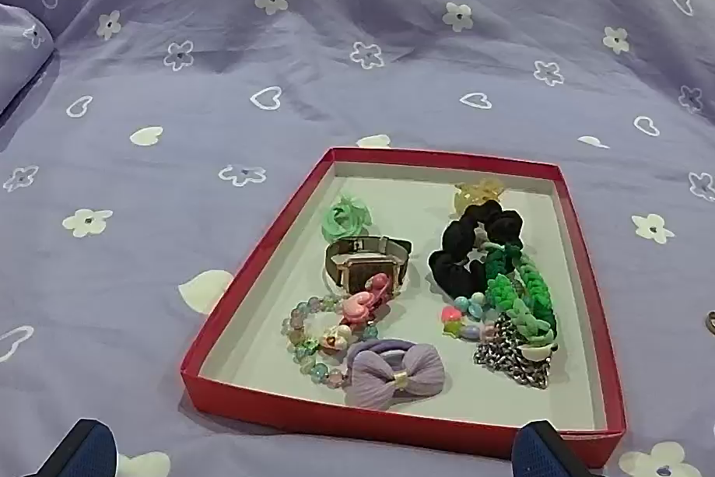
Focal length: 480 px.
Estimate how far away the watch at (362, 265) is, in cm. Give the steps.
True size ≈ 5.3 cm
Edges: (324, 265), (407, 265)
Apparent size = 407 - 324 = 83 px
Depth = focal length × true size / apparent size = 480 × 5.3 / 83 = 30.7 cm
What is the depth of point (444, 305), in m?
0.292
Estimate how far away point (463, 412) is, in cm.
22.5
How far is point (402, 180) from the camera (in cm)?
43.0
